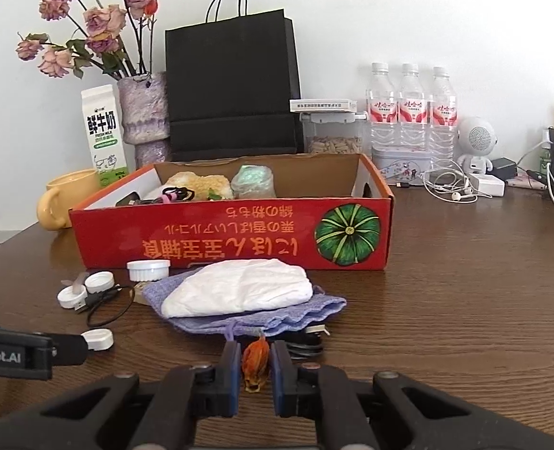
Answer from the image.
The surface at [376, 33] and the surface at [277, 435] sit about 723 mm from each other.
The surface at [409, 127] and the surface at [17, 444] sit about 714 mm from each other.
The surface at [358, 215] and the surface at [435, 356] sit about 137 mm from each other.
From the lens, the surface at [435, 356] is about 210 mm away.
Comparing the surface at [17, 444] and the surface at [410, 184], the more distant object is the surface at [410, 184].
In this image, the depth of the surface at [376, 33] is roughly 635 mm.
The camera is separated from the surface at [358, 215] by 303 mm.
The camera sees the surface at [409, 127] at a depth of 643 mm.
